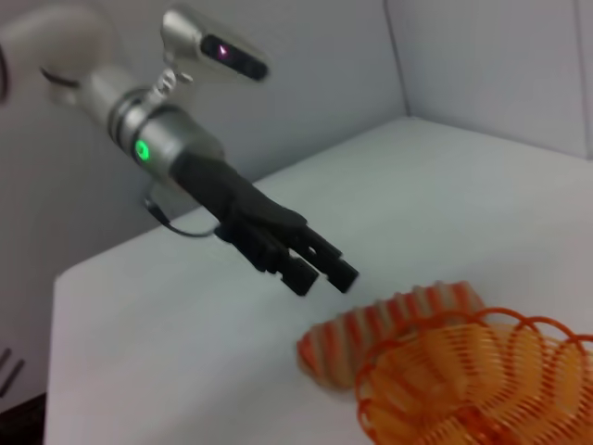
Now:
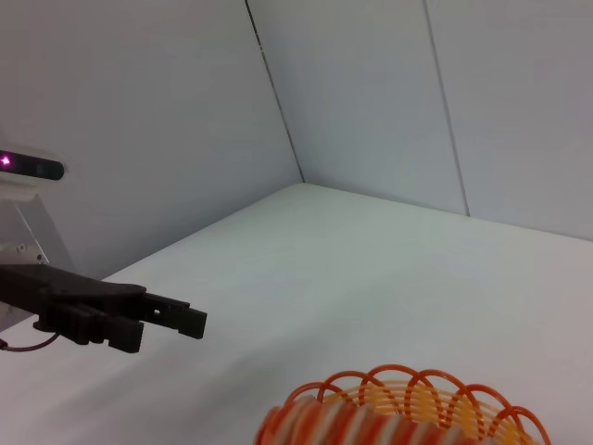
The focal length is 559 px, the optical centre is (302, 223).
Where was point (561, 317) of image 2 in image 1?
out of view
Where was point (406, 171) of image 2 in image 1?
[525, 109]
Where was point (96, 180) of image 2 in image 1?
[209, 106]
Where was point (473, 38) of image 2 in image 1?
out of view
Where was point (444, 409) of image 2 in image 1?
[551, 356]
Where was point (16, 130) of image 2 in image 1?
[138, 54]
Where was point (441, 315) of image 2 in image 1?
[552, 263]
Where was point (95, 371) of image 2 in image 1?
[209, 285]
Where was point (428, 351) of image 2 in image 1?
[535, 298]
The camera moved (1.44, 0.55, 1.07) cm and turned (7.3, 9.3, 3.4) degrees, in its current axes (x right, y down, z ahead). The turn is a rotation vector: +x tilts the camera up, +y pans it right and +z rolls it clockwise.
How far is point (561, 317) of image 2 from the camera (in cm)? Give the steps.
Match in image 1: out of view, so can't triangulate
Depth by eye ≈ 42.0 cm
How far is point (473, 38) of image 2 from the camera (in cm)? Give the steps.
Match in image 1: out of view, so can't triangulate
Depth by eye ≈ 51.4 cm
